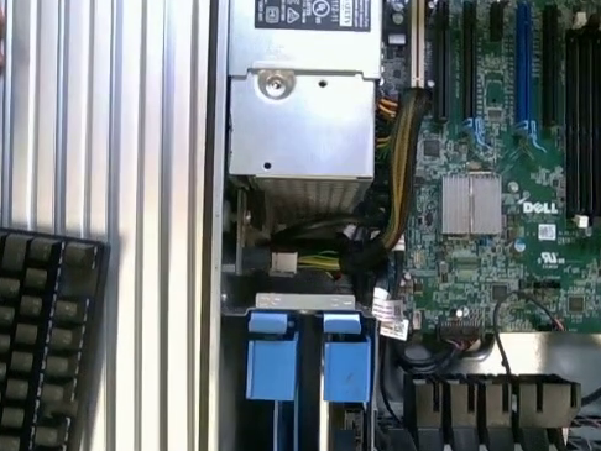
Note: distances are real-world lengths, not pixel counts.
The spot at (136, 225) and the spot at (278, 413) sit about 20.7 cm from each other.
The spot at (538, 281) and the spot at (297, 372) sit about 21.4 cm from each other.
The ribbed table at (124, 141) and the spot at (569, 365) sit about 37.9 cm from each other.
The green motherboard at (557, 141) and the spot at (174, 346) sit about 32.6 cm from each other.
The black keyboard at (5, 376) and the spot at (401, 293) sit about 27.8 cm from each other.
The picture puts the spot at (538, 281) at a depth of 34.0 cm.
